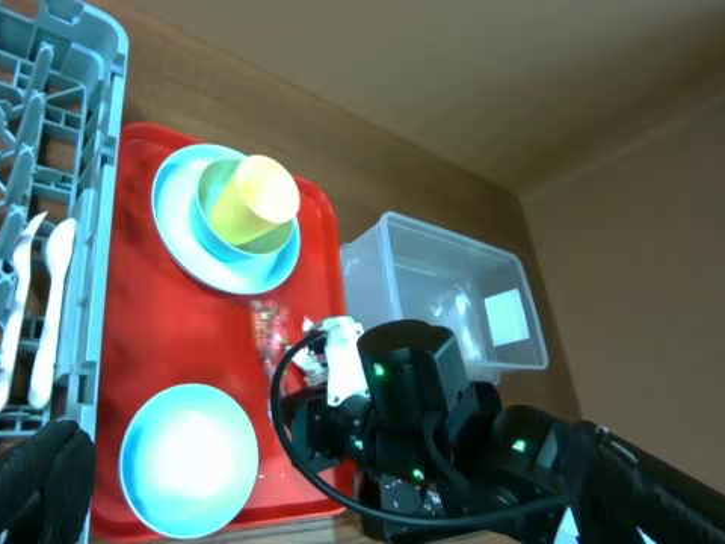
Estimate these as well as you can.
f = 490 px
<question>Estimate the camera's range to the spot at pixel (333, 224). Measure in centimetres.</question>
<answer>65.4</answer>
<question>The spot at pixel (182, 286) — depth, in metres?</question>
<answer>0.487</answer>
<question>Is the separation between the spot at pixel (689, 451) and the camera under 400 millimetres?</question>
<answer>no</answer>
